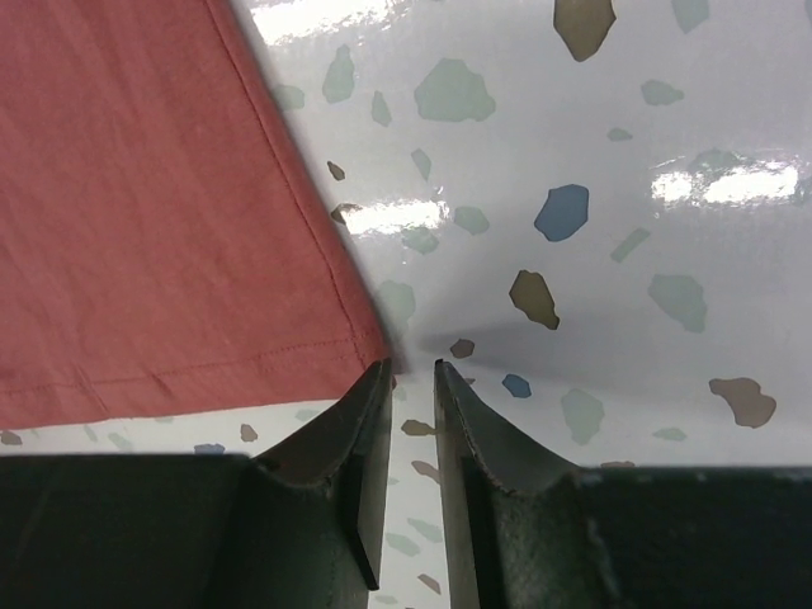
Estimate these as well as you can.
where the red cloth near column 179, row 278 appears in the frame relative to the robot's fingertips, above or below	above
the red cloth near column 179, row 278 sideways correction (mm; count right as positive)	-84
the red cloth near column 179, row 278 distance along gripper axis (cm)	4
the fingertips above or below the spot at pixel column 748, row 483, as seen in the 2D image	above
